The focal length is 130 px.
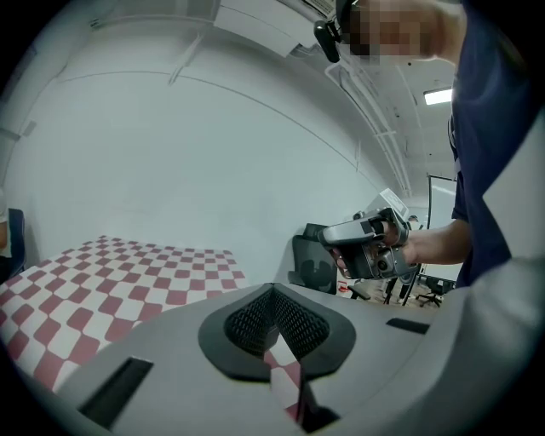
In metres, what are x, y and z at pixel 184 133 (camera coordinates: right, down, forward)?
(-0.637, -0.623, 0.722)

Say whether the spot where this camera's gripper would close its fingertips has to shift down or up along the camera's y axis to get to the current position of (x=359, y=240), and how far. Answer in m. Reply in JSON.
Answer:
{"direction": "up", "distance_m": 0.024}

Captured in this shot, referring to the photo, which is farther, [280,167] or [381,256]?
[280,167]

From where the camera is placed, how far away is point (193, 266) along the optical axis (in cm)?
59.3

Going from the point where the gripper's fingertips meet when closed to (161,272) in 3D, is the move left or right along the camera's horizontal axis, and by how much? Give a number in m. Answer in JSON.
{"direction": "left", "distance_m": 0.503}

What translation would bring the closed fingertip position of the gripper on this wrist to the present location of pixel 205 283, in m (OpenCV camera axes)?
(-0.291, 0.225, 0.366)

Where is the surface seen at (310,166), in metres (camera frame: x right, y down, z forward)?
(0.419, -0.574, 1.317)

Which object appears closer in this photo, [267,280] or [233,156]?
[233,156]

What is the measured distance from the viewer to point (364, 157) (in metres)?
1.940

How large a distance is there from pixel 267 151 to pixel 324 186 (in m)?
0.800

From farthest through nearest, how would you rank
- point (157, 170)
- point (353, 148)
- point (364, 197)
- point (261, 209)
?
point (364, 197), point (353, 148), point (261, 209), point (157, 170)

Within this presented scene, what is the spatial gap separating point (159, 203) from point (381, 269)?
3.618 feet

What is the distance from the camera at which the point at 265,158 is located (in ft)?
3.464

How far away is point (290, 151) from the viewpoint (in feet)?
3.854

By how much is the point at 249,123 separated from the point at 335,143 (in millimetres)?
1213

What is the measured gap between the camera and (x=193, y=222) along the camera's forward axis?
838 millimetres

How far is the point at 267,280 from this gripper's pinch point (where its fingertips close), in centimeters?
123.7

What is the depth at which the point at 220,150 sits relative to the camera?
2.864 feet

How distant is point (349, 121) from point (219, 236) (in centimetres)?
259.6

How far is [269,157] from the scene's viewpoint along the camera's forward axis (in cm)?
107.4

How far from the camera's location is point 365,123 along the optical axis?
1904mm

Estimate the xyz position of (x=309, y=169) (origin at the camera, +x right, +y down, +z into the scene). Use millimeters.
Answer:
(406, -533, 1315)

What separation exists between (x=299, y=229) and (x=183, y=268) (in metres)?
1.078

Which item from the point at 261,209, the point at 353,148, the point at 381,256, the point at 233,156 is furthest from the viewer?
the point at 353,148

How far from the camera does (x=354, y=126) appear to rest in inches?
69.30

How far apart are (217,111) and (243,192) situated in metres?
0.712

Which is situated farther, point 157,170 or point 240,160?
point 240,160
